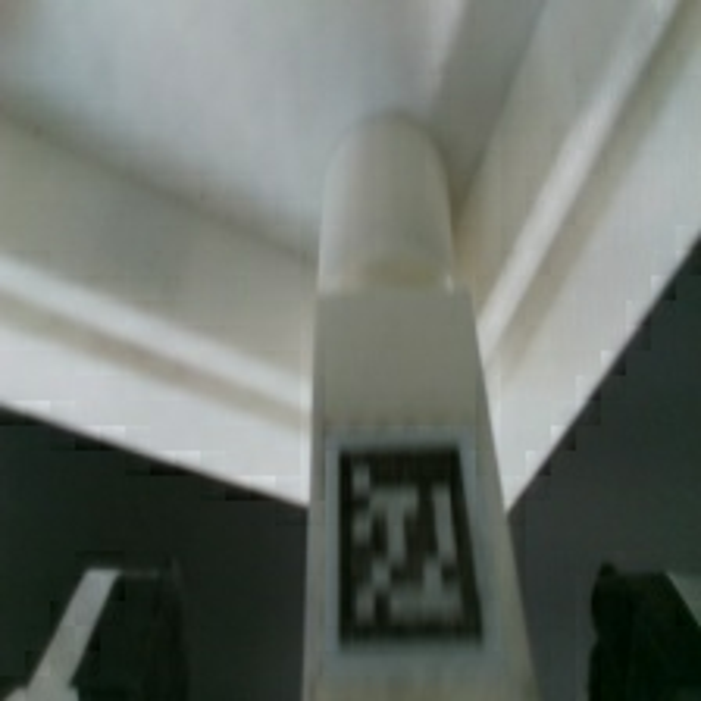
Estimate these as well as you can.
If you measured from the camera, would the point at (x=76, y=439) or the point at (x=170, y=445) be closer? The point at (x=170, y=445).
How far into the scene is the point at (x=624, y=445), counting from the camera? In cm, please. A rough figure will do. 18 cm.
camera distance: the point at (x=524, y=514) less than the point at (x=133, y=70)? No.
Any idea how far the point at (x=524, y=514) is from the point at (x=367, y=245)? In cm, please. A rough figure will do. 13 cm.
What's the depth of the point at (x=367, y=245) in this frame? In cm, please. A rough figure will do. 11 cm.
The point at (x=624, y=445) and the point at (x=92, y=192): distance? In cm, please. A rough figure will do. 18 cm.
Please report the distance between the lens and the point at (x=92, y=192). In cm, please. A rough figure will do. 13 cm.
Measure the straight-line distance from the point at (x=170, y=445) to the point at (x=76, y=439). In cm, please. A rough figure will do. 7 cm.
